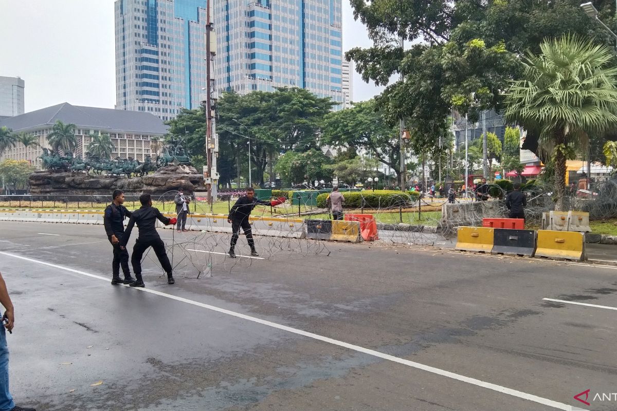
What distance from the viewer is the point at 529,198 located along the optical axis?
2159 cm

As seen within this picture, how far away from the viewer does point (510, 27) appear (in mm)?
19656

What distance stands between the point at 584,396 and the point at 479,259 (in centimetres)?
901

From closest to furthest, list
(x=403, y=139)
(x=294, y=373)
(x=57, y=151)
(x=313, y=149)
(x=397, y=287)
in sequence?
(x=294, y=373), (x=397, y=287), (x=403, y=139), (x=57, y=151), (x=313, y=149)

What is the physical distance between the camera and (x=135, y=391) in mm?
4848

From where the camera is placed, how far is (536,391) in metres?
4.68

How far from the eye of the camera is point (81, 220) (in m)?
31.3

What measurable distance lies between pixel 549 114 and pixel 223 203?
2762 centimetres

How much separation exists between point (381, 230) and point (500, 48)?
8.00 metres

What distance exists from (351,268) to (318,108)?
6327cm

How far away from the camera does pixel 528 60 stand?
17.0 metres

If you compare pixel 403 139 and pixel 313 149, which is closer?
pixel 403 139

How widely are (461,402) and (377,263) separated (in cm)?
820

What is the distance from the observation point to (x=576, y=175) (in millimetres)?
37031

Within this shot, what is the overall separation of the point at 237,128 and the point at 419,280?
217ft

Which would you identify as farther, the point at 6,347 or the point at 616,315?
the point at 616,315

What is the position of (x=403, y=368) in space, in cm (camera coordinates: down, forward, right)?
(169, 529, 98)

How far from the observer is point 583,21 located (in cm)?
1886

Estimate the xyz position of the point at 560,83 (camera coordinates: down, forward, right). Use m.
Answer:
(-3.80, 15.92, 7.83)

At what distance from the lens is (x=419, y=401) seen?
4473 mm

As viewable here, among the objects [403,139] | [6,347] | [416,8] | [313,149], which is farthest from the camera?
[313,149]

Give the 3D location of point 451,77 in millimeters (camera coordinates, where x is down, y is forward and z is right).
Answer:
(-4602, 18422, 5157)

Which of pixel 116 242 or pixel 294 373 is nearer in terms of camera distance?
pixel 294 373
